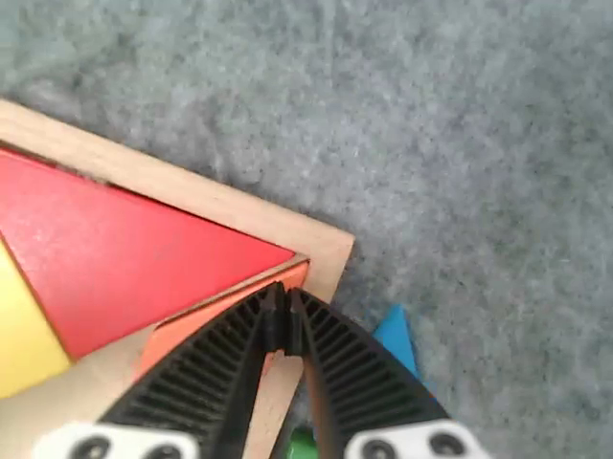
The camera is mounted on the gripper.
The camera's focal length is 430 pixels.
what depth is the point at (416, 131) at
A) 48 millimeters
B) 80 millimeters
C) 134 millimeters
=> C
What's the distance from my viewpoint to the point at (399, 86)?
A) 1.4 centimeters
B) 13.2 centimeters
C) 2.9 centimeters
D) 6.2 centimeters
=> B
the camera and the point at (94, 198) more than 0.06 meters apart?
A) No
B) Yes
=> B
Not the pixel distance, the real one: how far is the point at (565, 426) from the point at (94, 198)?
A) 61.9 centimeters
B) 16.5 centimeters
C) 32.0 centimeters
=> B
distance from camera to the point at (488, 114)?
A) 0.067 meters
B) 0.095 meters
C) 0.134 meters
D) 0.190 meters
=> C
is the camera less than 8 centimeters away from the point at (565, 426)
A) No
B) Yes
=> A
